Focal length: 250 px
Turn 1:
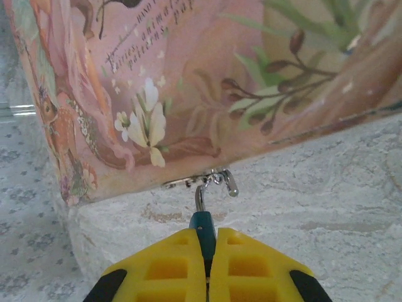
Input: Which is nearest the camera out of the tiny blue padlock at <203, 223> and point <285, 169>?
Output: I'd say the tiny blue padlock at <203, 223>.
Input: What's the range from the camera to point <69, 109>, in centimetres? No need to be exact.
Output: Estimated at 14 cm.
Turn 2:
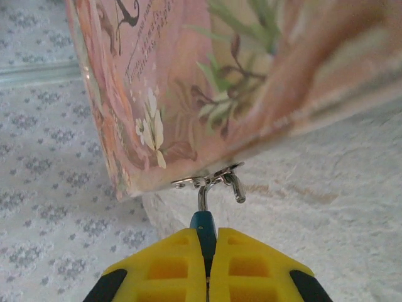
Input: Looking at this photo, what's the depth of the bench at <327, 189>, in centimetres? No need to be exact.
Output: Depth: 15 cm.
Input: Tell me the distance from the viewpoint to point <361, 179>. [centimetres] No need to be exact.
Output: Roughly 13 cm.
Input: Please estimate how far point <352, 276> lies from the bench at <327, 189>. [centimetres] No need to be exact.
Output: Roughly 6 cm.
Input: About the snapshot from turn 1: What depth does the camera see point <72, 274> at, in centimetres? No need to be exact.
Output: The depth is 53 cm.
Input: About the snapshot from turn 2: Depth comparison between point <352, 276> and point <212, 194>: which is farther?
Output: Point <212, 194> is deeper.
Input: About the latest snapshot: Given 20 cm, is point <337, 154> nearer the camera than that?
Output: yes
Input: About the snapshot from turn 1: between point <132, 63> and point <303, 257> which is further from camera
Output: Farther: point <303, 257>
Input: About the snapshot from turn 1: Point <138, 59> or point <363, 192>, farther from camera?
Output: Point <363, 192>, by depth.
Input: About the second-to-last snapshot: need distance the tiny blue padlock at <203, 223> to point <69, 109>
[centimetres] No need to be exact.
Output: 10 cm
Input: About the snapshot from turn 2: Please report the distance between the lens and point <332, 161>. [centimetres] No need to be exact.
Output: Approximately 14 cm.
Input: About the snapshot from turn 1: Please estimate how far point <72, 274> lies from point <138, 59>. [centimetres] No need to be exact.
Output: My estimate is 59 cm.
